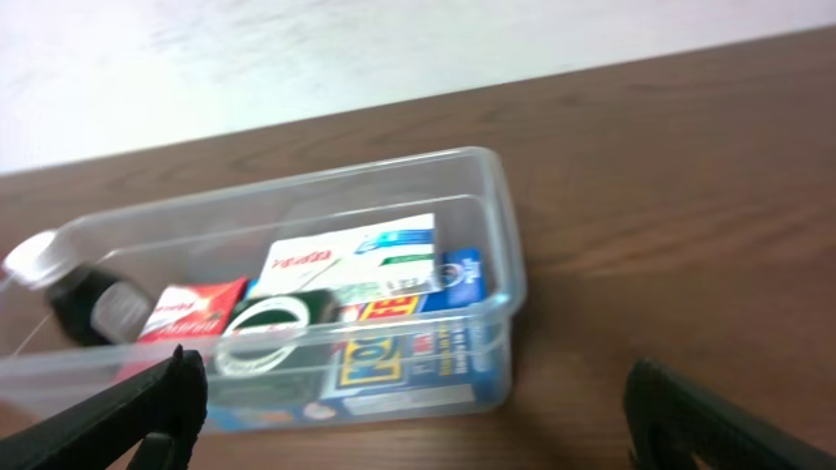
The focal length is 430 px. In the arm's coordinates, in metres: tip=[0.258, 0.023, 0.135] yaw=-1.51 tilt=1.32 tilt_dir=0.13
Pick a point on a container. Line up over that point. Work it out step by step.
Container: at (192, 239)
Where the gripper would land: below the picture
Offset right in the picture ≈ -0.194 m
Offset up in the picture ≈ 0.192 m
Picture right, in the arm's axes = (cos(yaw), sin(yaw)) = (cos(-1.51), sin(-1.51)) = (0.061, -0.998)
Picture up, in the arm's axes = (-sin(yaw), cos(yaw)) = (0.998, 0.061)
Move = offset right × picture right + offset up × picture up = -0.194 × (0.061, -0.998) + 0.192 × (0.998, 0.061) = (0.180, 0.205) m
Goal = tip + move = (0.258, 0.023) + (0.180, 0.205) = (0.438, 0.228) m
Length of the move = √(0.180² + 0.205²) = 0.273 m
Already lined up (within 0.02 m)? 0.273 ≥ 0.02, so no
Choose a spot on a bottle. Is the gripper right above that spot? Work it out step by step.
Bottle: at (102, 307)
Where the gripper would land: below the picture
Offset right in the picture ≈ -0.239 m
Offset up in the picture ≈ 0.136 m
Picture right, in the arm's axes = (cos(yaw), sin(yaw)) = (cos(-1.51), sin(-1.51)) = (0.061, -0.998)
Picture up, in the arm's axes = (-sin(yaw), cos(yaw)) = (0.998, 0.061)
Move = offset right × picture right + offset up × picture up = -0.239 × (0.061, -0.998) + 0.136 × (0.998, 0.061) = (0.121, 0.247) m
Goal = tip + move = (0.258, 0.023) + (0.121, 0.247) = (0.379, 0.270) m
Length of the move = √(0.121² + 0.247²) = 0.275 m
Lined up (within 0.02 m)? 0.275 ≥ 0.02, so no
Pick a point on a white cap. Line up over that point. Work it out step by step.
White cap: at (42, 260)
Where the gripper would land: below the picture
Offset right in the picture ≈ -0.244 m
Offset up in the picture ≈ 0.136 m
Picture right, in the arm's axes = (cos(yaw), sin(yaw)) = (cos(-1.51), sin(-1.51)) = (0.061, -0.998)
Picture up, in the arm's axes = (-sin(yaw), cos(yaw)) = (0.998, 0.061)
Move = offset right × picture right + offset up × picture up = -0.244 × (0.061, -0.998) + 0.136 × (0.998, 0.061) = (0.121, 0.252) m
Goal = tip + move = (0.258, 0.023) + (0.121, 0.252) = (0.379, 0.275) m
Length of the move = √(0.121² + 0.252²) = 0.280 m
Already lined up (within 0.02 m)? 0.280 ≥ 0.02, so no
